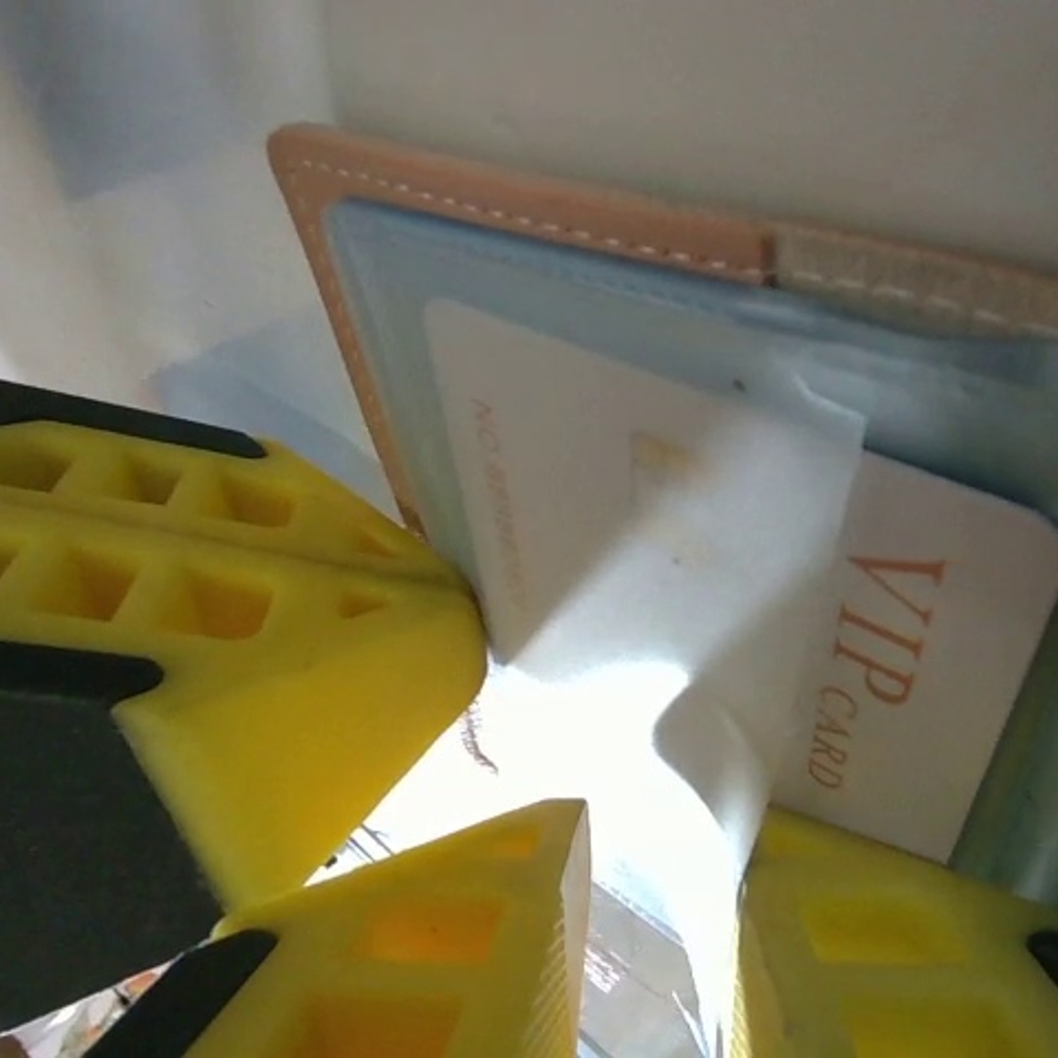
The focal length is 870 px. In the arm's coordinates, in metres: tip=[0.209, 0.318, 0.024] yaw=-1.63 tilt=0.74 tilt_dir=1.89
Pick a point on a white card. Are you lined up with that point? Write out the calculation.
White card: pixel (924, 631)
Going straight down, the gripper lands at: (684, 806)
Error right in the image ≈ 0.019 m
Error up in the image ≈ 0.043 m
Image right, in the arm's axes = (cos(yaw), sin(yaw)) = (cos(-1.63), sin(-1.63)) = (-0.059, -0.998)
Image up, in the arm's axes = (-sin(yaw), cos(yaw)) = (0.998, -0.059)
Move = error right * image right + error up * image up = 0.019 * (-0.059, -0.998) + 0.043 * (0.998, -0.059) = (0.042, -0.021) m
Target = tip + move = (0.209, 0.318) + (0.042, -0.021) = (0.251, 0.297) m
Distance to move = sqrt(0.042^2 + (-0.021)^2) = 0.047 m
Lined up (within 0.02 m)? 0.047 >= 0.02, so no
